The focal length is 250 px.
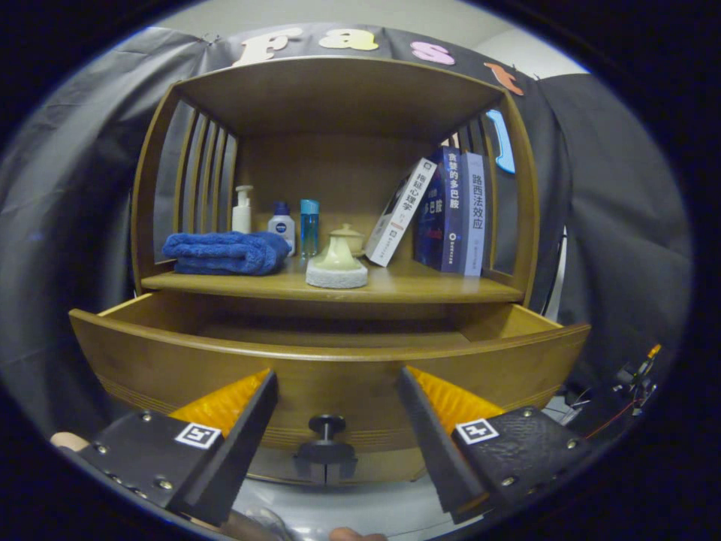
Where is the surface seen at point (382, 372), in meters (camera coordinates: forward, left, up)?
(0.142, -0.015, -0.073)

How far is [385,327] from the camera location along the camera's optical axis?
43.6 cm

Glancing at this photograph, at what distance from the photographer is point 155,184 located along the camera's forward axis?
0.242 metres

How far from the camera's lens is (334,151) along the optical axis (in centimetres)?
56.4

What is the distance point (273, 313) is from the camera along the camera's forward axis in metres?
0.453

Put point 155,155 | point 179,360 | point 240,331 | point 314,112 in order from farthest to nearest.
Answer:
point 314,112 → point 240,331 → point 155,155 → point 179,360

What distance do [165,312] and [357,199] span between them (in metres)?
0.506

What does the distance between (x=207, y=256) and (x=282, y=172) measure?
0.381 metres

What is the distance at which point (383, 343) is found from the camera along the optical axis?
0.377m

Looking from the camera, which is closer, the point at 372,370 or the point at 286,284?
the point at 372,370

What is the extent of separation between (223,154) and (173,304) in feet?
1.322

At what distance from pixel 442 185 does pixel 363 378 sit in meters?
0.399

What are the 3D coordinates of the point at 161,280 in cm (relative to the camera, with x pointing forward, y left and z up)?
(25.2, 26.8, -1.2)

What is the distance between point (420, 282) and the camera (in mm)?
335

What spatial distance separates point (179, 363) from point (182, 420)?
0.090m

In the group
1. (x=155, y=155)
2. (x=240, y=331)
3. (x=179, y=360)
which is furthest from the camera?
(x=240, y=331)

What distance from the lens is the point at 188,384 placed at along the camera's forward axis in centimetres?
13.0

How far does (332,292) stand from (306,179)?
43.7 centimetres

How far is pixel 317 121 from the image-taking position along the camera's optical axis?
18.57 inches

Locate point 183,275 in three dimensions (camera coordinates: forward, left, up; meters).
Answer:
(0.292, 0.257, -0.005)

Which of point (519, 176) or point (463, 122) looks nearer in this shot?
point (519, 176)

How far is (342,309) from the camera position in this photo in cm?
46.3

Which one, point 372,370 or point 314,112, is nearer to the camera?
point 372,370
